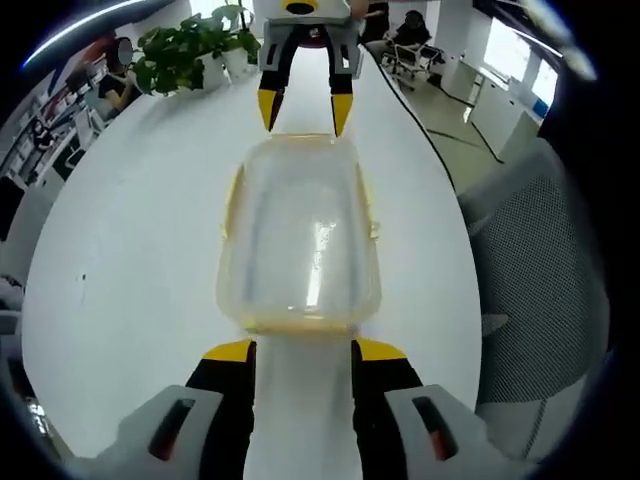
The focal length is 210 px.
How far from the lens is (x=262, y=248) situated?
0.215 metres

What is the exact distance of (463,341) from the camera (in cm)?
17.1

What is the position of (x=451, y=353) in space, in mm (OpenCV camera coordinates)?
(147, 119, 167)

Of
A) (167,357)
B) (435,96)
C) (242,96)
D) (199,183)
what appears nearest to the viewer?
(167,357)

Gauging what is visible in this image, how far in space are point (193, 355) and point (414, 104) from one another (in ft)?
9.222

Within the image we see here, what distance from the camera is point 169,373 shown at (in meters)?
0.157

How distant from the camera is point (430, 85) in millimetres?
2393

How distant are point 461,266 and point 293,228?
20.9 centimetres

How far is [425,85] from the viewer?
2.355 meters

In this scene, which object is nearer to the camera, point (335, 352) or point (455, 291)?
point (335, 352)

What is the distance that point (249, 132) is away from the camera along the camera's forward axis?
330mm

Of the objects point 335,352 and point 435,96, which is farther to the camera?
point 435,96

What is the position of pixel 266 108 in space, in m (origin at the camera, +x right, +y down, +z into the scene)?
(-0.050, -0.140, 0.188)

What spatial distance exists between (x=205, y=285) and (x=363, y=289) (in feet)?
0.543

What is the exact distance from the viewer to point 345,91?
0.168 m

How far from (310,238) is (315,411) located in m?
0.174

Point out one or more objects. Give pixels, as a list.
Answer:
- plant [190,50]
- white worktop [130,260]
- clear container [298,240]
- mesh chair [545,270]

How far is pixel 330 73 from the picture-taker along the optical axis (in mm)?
160
